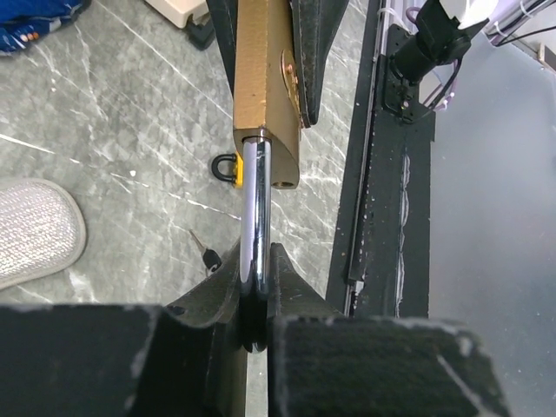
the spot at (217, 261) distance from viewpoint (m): 0.363
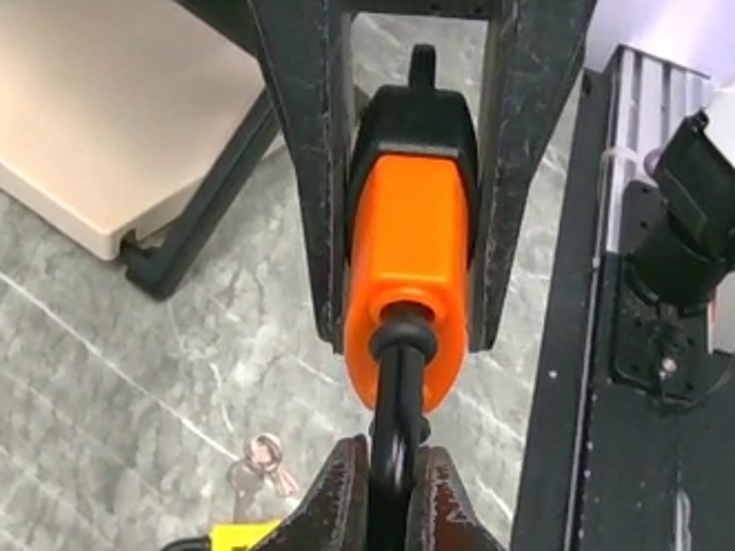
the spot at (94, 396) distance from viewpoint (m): 0.481
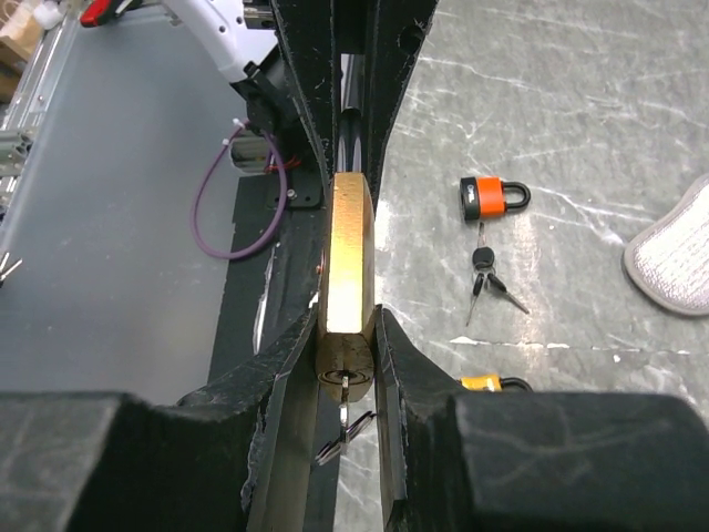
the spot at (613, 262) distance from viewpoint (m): 0.431
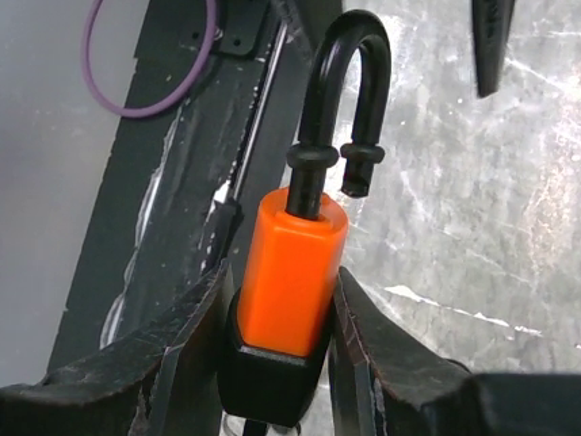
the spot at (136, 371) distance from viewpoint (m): 0.078
